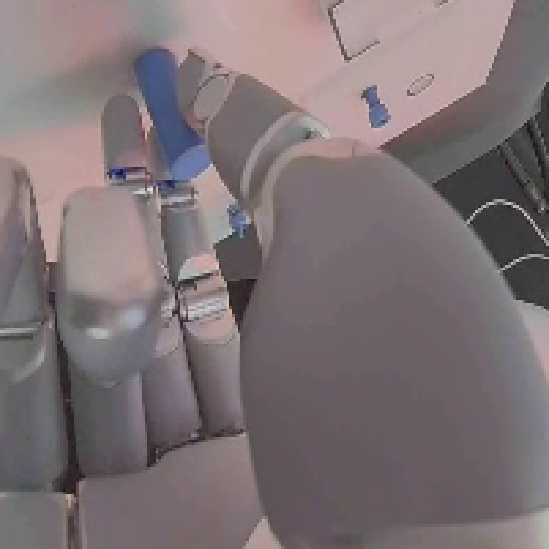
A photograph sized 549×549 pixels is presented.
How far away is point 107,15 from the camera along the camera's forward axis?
105 millimetres

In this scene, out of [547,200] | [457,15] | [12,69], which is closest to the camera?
[12,69]

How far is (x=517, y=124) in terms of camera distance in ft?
1.882

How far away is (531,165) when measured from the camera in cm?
68.0

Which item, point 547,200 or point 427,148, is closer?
point 427,148

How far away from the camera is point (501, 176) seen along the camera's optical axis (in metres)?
0.673

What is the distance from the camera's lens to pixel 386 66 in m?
0.208

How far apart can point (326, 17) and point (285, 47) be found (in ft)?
0.074

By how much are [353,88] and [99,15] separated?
159 millimetres

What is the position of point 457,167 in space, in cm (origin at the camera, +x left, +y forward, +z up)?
(-36.5, 66.9, 16.2)

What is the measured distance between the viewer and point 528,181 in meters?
0.647

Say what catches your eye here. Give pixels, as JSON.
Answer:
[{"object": "small blue peg", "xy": [170, 107]}]

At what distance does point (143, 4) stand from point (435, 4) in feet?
0.407

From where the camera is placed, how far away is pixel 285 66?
0.174 meters

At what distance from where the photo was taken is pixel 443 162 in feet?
1.838

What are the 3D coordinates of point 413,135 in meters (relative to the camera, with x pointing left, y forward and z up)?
(-0.151, 0.368, 0.117)

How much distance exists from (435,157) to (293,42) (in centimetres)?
41.3

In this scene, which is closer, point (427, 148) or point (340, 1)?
point (340, 1)
